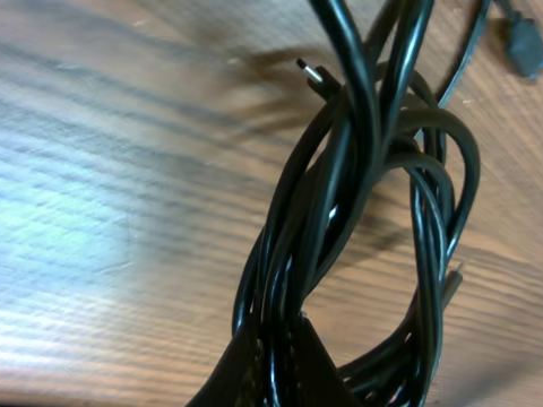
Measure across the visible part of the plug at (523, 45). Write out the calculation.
Actual span ~ 1.8 cm
Endpoints: (505, 55), (541, 37)
Span in pixels = sqrt((541 - 505)**2 + (55 - 37)**2) = 40 px
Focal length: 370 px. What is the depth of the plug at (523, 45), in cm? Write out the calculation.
Depth = focal length * actual span / span in pixels = 370 * 1.8 / 40 = 16.6 cm
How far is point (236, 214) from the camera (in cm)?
16.8
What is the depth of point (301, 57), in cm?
13.9
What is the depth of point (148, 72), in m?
0.127
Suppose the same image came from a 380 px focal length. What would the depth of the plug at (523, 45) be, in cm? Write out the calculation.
Depth = focal length * actual span / span in pixels = 380 * 1.8 / 40 = 17.1 cm
